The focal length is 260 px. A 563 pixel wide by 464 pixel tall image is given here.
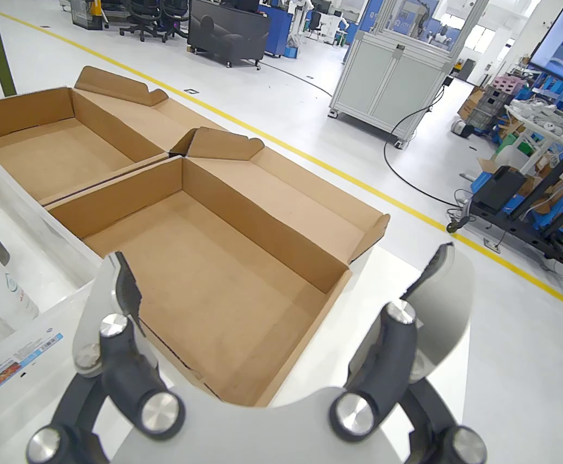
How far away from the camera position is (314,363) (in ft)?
1.05

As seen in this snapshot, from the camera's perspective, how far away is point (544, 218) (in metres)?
1.83

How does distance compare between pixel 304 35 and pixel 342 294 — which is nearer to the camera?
pixel 342 294

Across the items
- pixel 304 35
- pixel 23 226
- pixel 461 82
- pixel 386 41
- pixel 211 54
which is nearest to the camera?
pixel 23 226

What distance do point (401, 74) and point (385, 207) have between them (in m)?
1.58

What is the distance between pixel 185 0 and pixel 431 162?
12.567ft

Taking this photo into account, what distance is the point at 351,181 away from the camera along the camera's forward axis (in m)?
1.97

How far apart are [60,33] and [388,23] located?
145.89 inches

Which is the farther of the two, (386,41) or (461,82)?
(461,82)

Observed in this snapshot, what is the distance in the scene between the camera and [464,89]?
564.7 centimetres

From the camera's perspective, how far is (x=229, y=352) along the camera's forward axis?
0.29 metres

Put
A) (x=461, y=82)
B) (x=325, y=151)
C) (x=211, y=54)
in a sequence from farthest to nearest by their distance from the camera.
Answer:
(x=461, y=82) → (x=211, y=54) → (x=325, y=151)

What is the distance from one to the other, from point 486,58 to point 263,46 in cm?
472.3

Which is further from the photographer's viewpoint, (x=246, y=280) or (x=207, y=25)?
(x=207, y=25)

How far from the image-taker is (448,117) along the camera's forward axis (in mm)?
4485

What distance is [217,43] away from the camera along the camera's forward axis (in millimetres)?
3179

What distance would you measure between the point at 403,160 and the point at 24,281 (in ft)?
9.23

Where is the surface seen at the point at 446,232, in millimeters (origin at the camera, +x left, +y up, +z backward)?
(-1136, -4, -1806)

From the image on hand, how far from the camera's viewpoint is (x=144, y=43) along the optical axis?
3258 mm

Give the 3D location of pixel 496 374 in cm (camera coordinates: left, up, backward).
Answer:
(-93.9, -62.0, -109.2)

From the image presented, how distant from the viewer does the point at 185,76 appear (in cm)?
266.7

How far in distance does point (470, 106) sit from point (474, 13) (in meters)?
2.34

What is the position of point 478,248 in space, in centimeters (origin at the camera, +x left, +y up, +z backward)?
(-134.6, -11.1, -177.4)
